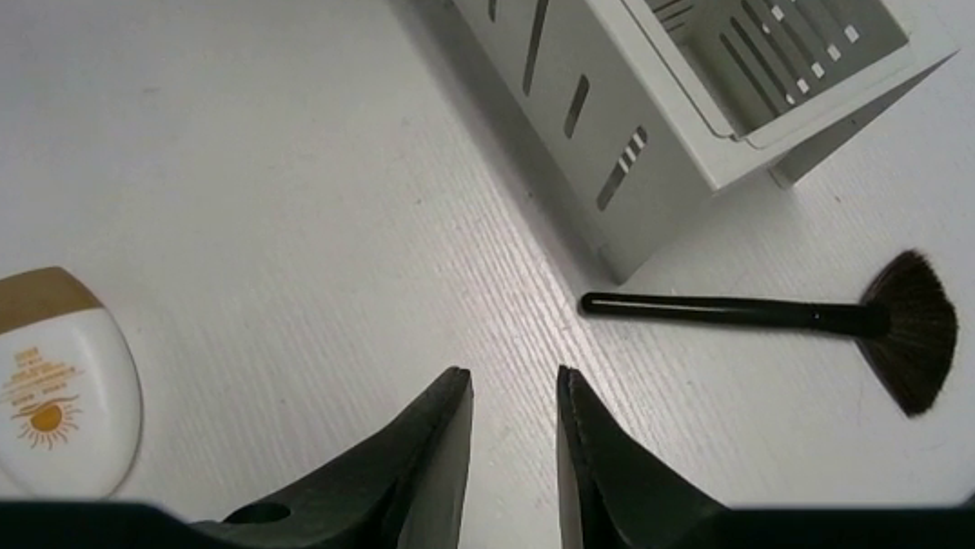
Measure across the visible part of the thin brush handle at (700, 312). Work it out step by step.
Actual size ~ 15.0 cm
Endpoints: (581, 306), (887, 322)
Size in pixels = sqrt((887 - 581)**2 + (322 - 306)**2) = 306 px
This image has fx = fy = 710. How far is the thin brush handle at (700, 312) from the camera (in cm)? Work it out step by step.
Distance = focal length * actual size / size in pixels = 710 * 15.0 / 306 = 34.8 cm
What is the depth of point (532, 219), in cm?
34.4
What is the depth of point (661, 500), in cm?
8.2
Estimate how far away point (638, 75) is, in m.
0.222
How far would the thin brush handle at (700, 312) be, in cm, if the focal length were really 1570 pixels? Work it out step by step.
Distance = focal length * actual size / size in pixels = 1570 * 15.0 / 306 = 77.0 cm
